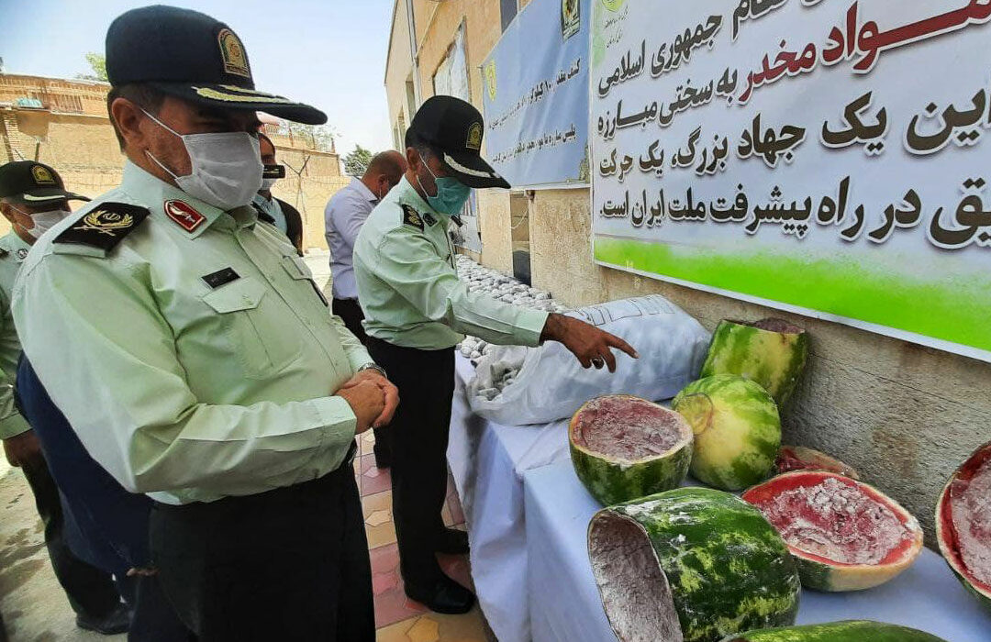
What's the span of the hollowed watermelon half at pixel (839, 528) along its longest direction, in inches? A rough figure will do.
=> 9
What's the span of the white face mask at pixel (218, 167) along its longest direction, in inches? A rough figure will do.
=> 7
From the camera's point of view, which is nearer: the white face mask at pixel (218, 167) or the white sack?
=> white face mask
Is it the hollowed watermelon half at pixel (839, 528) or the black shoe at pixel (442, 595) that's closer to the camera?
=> hollowed watermelon half
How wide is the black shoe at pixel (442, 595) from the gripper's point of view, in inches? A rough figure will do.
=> 4
